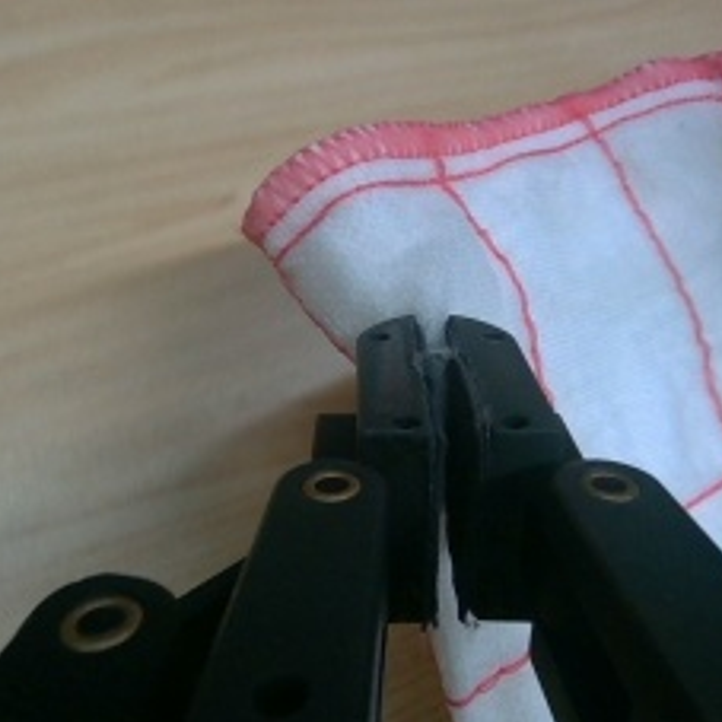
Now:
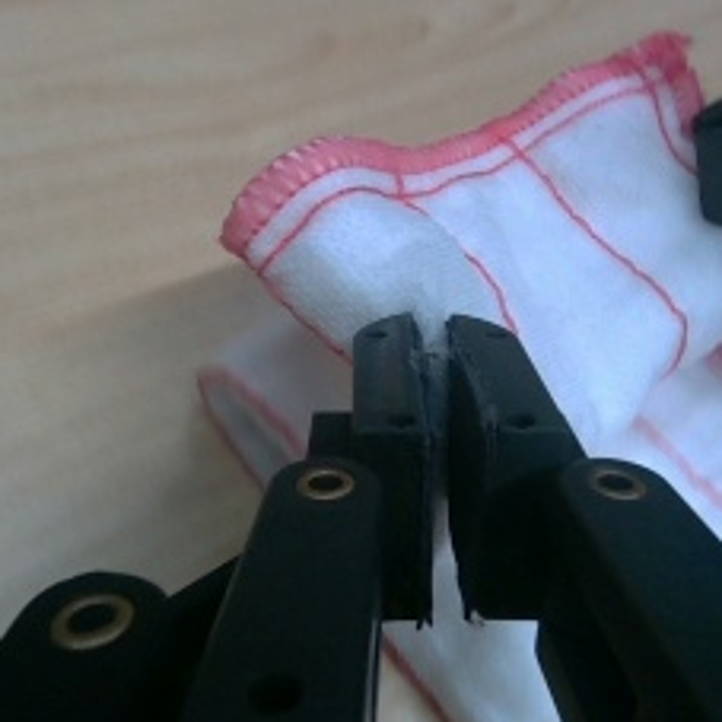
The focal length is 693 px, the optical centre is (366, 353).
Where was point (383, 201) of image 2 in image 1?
moved
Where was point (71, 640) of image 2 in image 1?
on the gripper
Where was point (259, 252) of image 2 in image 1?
moved
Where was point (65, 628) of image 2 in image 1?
on the gripper
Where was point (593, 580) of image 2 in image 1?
on the gripper
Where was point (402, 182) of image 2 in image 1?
moved
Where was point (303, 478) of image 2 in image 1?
on the gripper
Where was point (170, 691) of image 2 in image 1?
on the gripper
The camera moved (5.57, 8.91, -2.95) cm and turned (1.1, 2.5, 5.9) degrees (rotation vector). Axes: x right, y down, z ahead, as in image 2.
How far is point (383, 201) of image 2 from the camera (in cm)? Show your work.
In image 1: it moved, so can't triangulate
Depth by eye ≈ 10.6 cm
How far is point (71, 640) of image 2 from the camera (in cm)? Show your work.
In image 1: it moves with the camera, so can't triangulate
Depth by eye ≈ 5.6 cm
